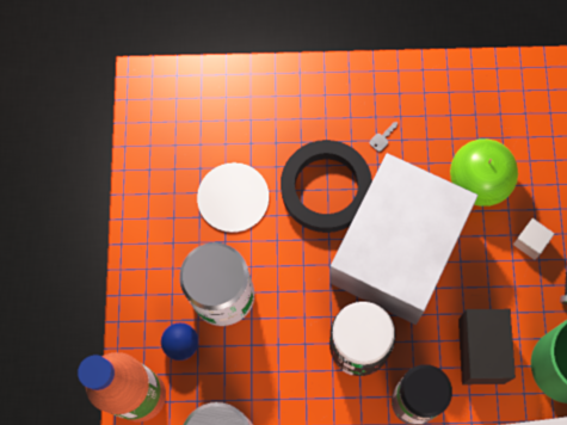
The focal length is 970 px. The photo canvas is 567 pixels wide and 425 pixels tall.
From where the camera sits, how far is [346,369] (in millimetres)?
1077

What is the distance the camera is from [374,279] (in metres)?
1.046

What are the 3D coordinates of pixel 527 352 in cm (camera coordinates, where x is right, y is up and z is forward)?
(28.1, -16.2, 111.0)

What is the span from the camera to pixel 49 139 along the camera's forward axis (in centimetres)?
193.8

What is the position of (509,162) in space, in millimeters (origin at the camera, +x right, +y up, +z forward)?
(259, 57, 1104)

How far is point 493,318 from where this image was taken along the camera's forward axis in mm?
1055

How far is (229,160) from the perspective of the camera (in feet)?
3.897

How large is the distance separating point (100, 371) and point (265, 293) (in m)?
0.293

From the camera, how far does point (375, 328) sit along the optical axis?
1.021 m

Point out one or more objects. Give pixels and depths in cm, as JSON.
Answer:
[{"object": "block", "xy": [534, 239], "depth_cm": 111.5}, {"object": "box", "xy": [486, 346], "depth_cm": 104.7}, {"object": "coaster", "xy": [233, 197], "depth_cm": 117.0}, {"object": "can", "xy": [421, 394], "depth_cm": 97.0}]

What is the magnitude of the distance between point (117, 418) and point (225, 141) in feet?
1.155

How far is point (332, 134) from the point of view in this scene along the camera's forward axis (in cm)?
119.2

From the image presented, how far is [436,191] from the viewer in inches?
42.16
